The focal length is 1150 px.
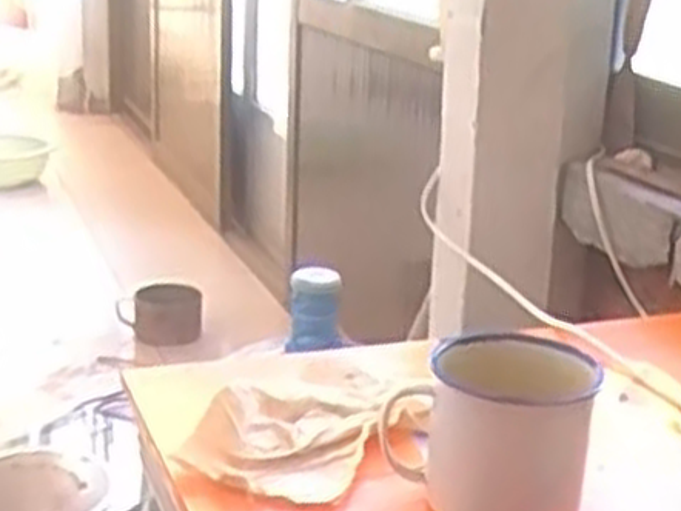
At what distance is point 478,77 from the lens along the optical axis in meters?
1.152

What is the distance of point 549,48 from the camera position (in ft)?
3.689

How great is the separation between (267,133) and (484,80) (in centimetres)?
131.7

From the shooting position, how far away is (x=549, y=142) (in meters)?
1.171

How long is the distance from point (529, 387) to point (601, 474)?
0.123m

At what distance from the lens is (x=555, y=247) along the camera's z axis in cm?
123.7

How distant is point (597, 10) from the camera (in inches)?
45.59

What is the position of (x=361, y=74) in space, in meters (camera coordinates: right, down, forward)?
(0.039, -0.337, 2.142)

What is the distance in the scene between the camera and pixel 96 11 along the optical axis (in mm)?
2541

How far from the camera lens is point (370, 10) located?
6.431 feet

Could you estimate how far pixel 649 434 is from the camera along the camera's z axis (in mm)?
824

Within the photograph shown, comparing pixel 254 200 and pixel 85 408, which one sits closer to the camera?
pixel 85 408

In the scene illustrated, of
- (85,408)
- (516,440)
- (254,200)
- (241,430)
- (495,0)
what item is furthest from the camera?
(254,200)

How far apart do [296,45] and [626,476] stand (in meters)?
1.451

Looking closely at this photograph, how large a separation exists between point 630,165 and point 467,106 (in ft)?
0.581

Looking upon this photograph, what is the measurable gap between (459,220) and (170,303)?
3.386 ft

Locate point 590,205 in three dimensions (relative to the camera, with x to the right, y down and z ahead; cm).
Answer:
(25.8, -5.2, 117.7)

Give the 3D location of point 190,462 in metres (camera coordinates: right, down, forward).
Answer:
(-0.095, 0.131, 0.744)

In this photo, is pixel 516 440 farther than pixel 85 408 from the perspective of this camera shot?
No

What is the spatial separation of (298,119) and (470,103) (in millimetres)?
1202

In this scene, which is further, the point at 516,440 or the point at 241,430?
the point at 241,430

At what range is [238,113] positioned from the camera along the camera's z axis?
240.0 cm

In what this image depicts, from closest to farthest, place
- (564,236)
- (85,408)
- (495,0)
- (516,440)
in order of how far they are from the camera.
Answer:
(516,440) < (495,0) < (564,236) < (85,408)
